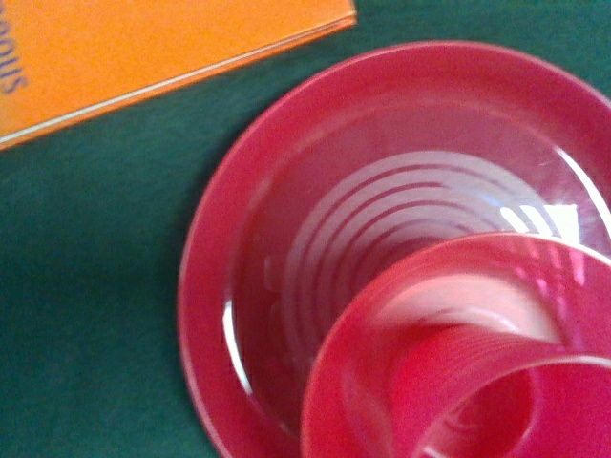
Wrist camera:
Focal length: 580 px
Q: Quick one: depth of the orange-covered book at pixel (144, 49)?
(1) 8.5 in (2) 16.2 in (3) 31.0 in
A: (1)
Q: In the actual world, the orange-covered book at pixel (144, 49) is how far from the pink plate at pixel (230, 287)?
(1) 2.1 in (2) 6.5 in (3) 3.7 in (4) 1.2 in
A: (3)
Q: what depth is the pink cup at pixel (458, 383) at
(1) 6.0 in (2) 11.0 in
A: (1)
